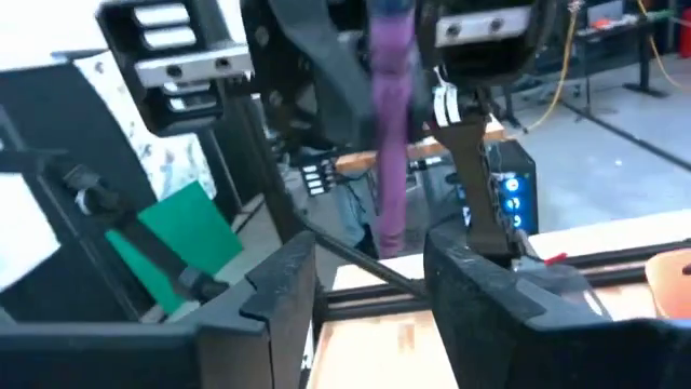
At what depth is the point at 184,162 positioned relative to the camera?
2977mm

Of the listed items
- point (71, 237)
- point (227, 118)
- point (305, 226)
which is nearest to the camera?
point (227, 118)

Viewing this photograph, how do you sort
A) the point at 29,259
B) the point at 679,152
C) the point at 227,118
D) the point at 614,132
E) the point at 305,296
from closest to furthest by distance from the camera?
the point at 305,296
the point at 227,118
the point at 29,259
the point at 679,152
the point at 614,132

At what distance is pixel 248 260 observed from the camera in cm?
293.4

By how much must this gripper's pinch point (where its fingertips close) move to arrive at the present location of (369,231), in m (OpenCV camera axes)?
(0.140, 0.199, 1.837)

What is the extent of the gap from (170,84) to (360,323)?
0.63m

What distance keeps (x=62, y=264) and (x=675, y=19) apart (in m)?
5.84

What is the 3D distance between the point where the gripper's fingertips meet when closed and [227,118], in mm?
109

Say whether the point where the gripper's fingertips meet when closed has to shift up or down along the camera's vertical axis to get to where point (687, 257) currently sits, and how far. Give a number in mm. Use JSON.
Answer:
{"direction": "down", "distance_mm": 71}

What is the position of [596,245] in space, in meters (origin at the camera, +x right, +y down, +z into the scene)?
(0.509, 0.107, 0.695)

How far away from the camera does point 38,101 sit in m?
2.04

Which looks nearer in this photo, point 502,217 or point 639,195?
point 502,217

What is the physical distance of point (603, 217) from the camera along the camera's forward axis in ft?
6.90

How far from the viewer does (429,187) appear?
9.012 feet

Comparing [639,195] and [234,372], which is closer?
[234,372]

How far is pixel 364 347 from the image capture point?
2.097 feet

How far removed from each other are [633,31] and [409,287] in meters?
4.79

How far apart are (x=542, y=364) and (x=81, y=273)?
2662 mm

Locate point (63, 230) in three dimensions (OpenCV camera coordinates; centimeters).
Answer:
(-165.7, 22.8, 205.8)

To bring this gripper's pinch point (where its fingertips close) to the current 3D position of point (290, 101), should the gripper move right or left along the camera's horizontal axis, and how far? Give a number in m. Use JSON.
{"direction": "left", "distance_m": 0.032}

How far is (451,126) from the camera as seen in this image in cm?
47.0

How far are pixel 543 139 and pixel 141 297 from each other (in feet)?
12.38

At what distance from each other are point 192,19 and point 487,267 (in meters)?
0.14

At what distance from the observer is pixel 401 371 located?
0.57 meters

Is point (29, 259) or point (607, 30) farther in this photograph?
point (607, 30)

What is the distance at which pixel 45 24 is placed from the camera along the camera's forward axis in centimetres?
231.2

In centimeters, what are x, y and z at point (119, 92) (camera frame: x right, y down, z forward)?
(-159.4, -71.4, 248.3)
